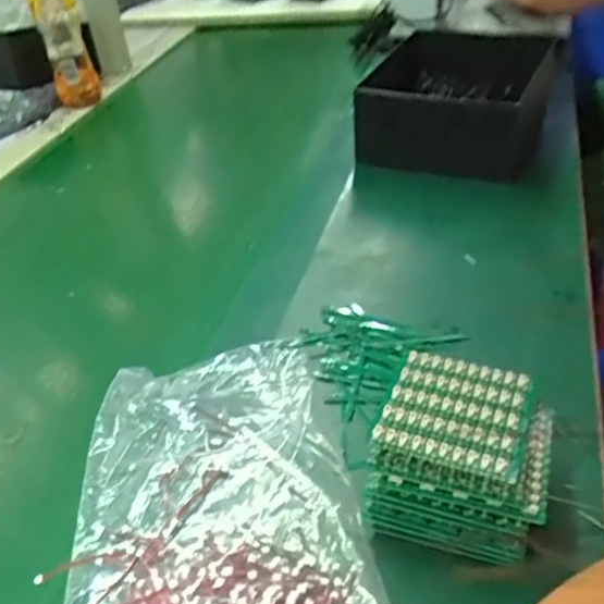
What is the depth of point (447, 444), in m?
0.375
